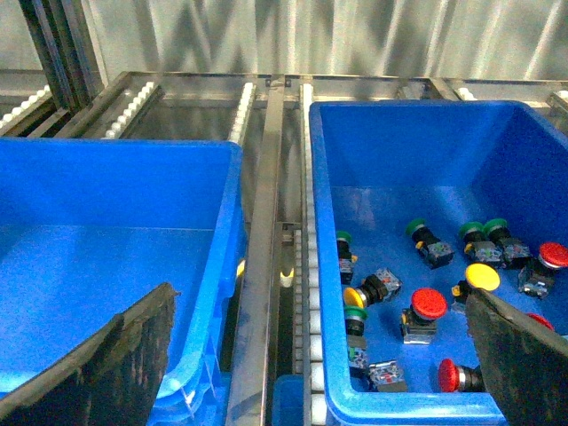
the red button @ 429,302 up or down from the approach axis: Down.
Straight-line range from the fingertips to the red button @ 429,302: 375 mm.
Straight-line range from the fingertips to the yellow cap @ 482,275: 441 mm.
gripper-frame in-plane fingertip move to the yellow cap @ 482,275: 252 mm right; 225 mm down.
